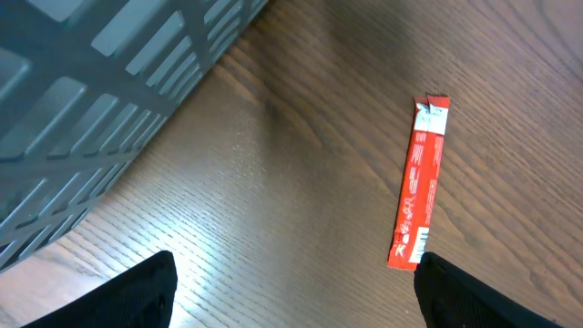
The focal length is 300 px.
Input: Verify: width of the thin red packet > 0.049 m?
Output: no
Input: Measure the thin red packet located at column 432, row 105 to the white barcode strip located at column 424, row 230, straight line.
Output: about 0.112 m
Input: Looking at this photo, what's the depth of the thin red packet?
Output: about 0.263 m
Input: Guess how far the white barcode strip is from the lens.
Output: about 0.259 m
